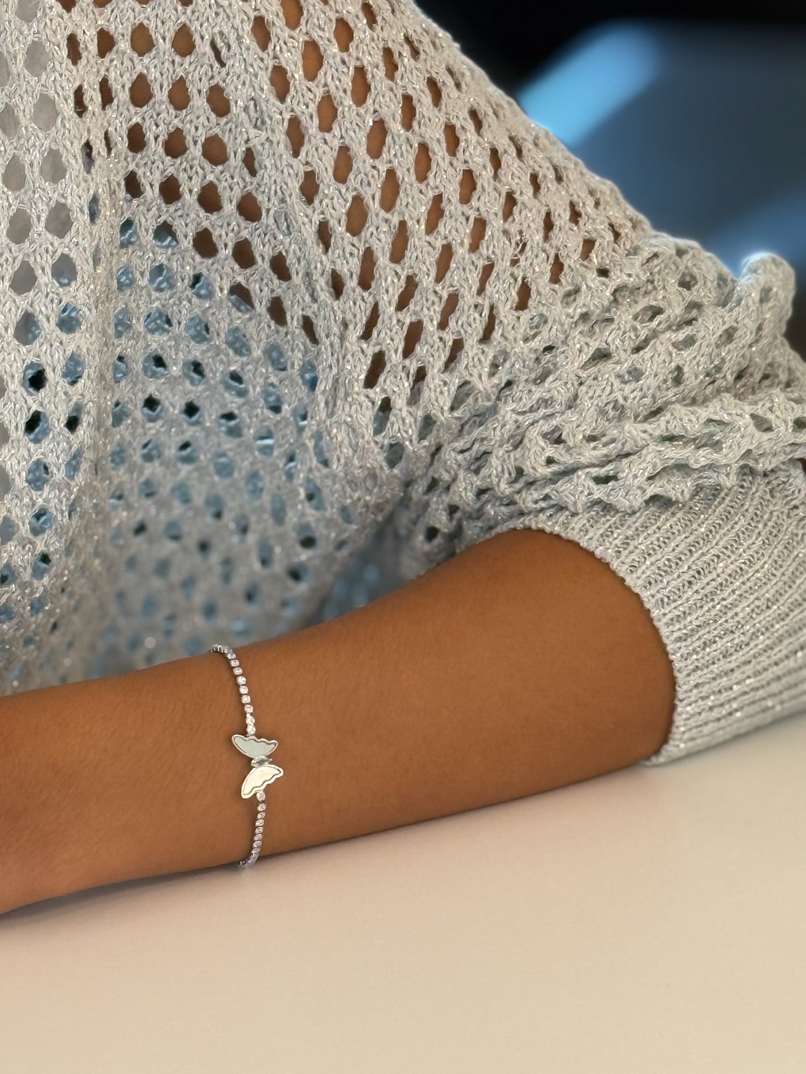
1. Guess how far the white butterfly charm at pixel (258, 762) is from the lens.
Approx. 45.7 centimeters.
